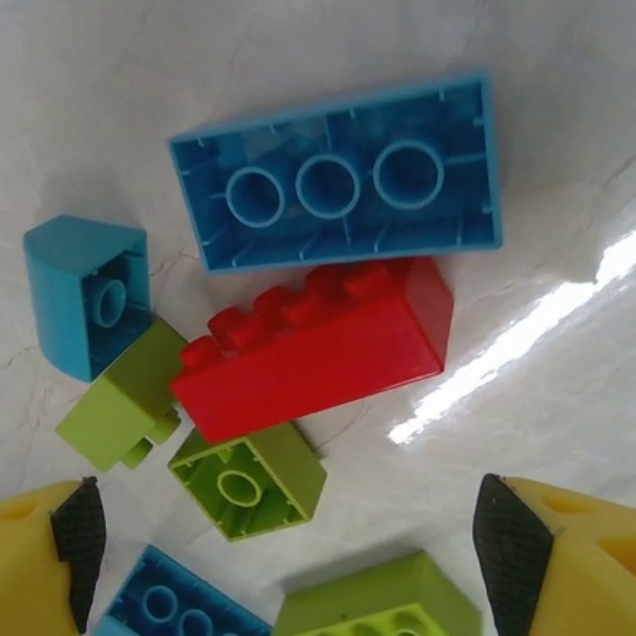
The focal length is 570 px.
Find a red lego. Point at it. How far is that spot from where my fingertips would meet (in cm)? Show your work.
Where the fingertips would meet: pixel (287, 507), depth ≈ 9.3 cm
Red lego: pixel (364, 331), depth ≈ 11.4 cm
Forward = object depth - fingertip depth = 11.4 - 9.3 = 2.1 cm
Right of the fingertips ≈ 1.6 cm
Down from the fingertips ≈ -2.8 cm
Distance = √(forward² + right² + down²) = √(2.1² + 1.6² + (-2.8)²) = 3.8 cm
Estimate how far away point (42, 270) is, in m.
0.137
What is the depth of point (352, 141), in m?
0.111
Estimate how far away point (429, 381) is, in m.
0.150
